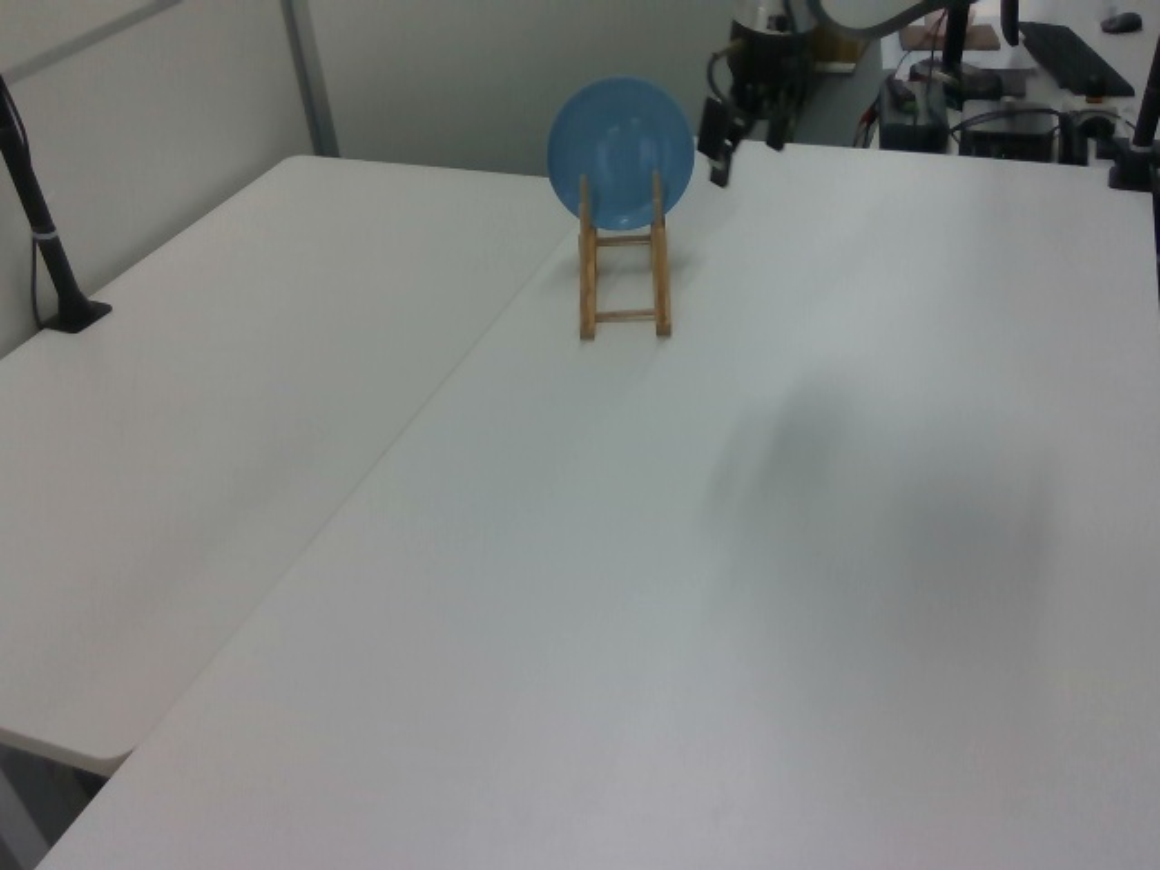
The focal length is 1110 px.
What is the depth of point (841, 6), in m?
0.88
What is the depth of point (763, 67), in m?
1.04
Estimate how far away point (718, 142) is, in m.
1.08
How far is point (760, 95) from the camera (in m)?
1.09
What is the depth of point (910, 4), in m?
0.87
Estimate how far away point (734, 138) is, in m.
1.10
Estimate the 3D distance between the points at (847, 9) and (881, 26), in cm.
3.2
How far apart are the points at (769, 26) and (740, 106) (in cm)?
8.9
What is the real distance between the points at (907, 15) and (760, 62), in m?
0.19
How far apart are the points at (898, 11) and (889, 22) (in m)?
0.01
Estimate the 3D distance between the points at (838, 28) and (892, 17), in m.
0.04
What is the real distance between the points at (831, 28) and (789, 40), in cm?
12.9
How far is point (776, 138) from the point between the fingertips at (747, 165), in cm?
4.6
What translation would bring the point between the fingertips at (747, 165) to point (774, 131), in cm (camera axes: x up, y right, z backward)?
3.8, 3.0, -0.5
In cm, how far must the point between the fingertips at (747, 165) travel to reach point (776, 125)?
5.2
